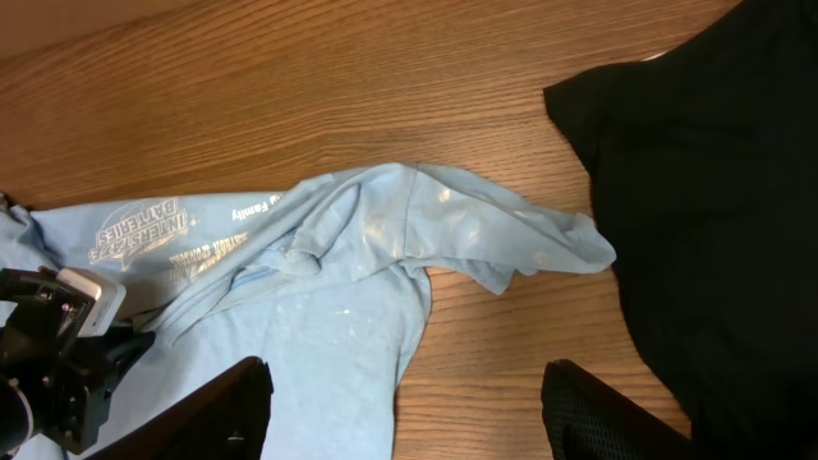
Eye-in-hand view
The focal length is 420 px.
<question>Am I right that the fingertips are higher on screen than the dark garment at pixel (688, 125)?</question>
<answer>No.</answer>
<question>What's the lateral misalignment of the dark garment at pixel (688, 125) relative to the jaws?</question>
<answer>Roughly 7.8 inches right for the dark garment at pixel (688, 125).</answer>
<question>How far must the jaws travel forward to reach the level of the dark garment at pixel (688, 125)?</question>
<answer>That'd be 8.8 inches.</answer>
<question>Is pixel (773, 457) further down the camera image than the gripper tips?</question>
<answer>Yes.</answer>
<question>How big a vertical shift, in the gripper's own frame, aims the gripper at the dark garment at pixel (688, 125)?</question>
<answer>Roughly 0.7 inches up.</answer>
